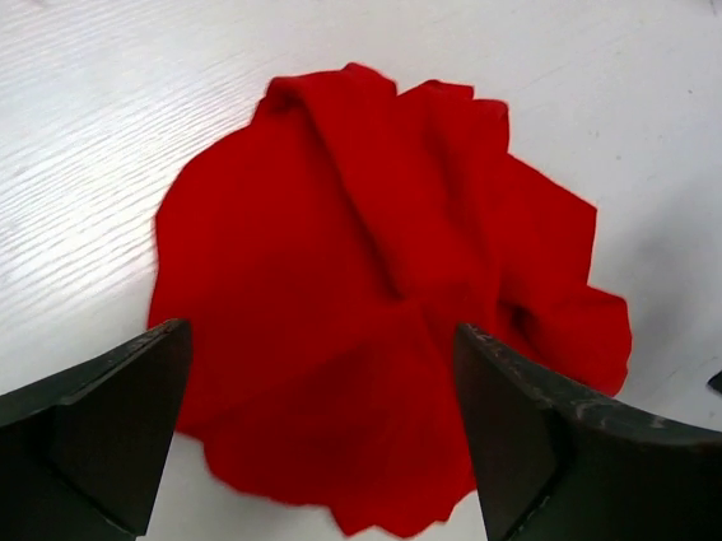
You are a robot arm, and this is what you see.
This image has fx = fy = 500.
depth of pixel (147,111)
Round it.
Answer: 23 centimeters
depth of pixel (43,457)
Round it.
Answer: 7 centimeters
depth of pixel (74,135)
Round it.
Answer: 22 centimeters
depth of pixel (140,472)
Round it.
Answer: 11 centimeters
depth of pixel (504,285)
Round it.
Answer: 21 centimeters
